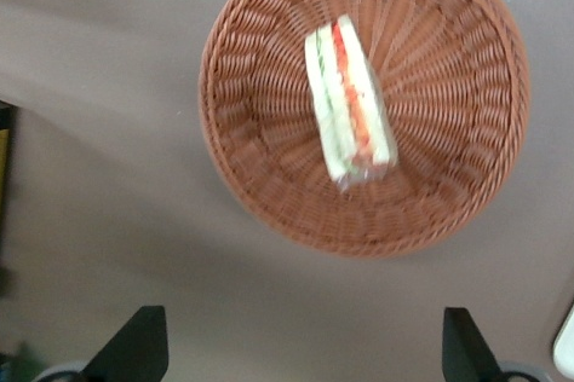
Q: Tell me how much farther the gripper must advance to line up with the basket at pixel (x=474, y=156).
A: 28.9 cm
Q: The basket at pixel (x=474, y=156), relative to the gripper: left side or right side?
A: right
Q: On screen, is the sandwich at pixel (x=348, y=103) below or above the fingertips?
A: above
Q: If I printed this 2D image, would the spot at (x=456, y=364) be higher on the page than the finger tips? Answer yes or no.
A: no
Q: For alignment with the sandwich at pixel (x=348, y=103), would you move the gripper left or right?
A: right
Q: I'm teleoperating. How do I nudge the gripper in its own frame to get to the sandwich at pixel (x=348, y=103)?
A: right 1.7 cm; up 6.4 cm; forward 22.1 cm
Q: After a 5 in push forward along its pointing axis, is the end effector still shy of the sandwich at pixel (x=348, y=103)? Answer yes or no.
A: yes
